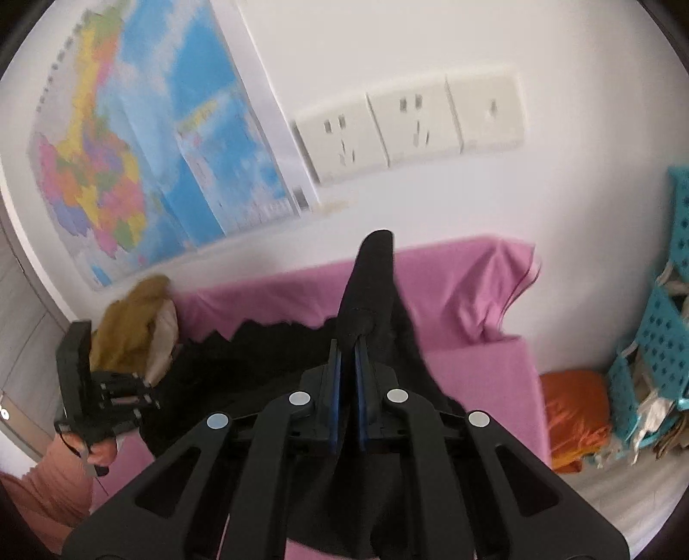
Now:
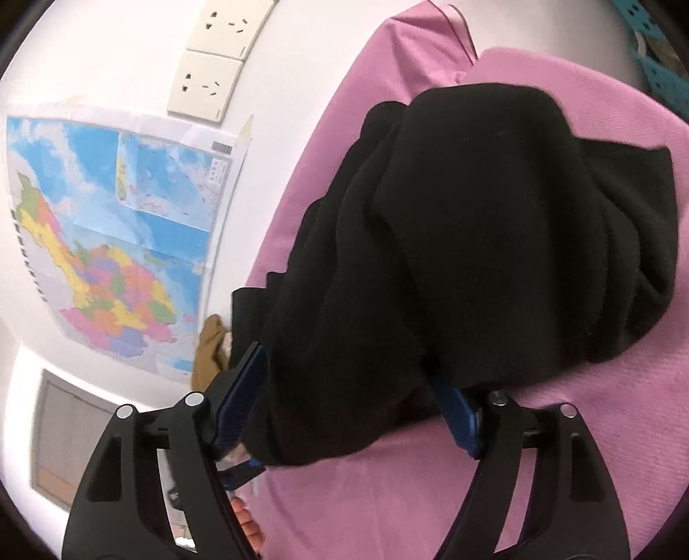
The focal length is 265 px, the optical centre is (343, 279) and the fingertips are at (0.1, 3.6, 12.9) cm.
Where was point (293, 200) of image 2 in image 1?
[306, 282]
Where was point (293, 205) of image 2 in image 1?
[301, 285]
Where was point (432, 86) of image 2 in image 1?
[469, 306]
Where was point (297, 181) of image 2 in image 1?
[320, 274]
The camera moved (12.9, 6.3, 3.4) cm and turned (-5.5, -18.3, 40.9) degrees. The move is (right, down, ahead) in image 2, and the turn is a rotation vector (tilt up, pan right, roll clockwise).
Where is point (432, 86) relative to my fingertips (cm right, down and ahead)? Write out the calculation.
Match in image 1: (469, 306)
Lens distortion: large, but it mostly cancels out here
Corrected for the turn = (469, 306) rotated by (5.5, 18.3, -40.9) degrees = (563, 140)
Parallax in x = 563 - 432 = 131 px
Pixels from centre = 563 - 343 = 220 px
Depth = (focal length * move right - pixels from centre * move ahead) / parallax = (265 * 12.9 - 220 * 3.4) / 131 = (3418.5 - 748) / 131 = 2670.5 / 131 = 20.4 cm
Right of the camera: about 9.0 cm
Down from the camera: about -19.5 cm
From the fingertips = (right, down, depth) - fingertips = (9.0, -19.5, 20.4) - (0.1, 3.6, 12.9) = (8.9, -23.1, 7.5) cm
Between the fingers? no
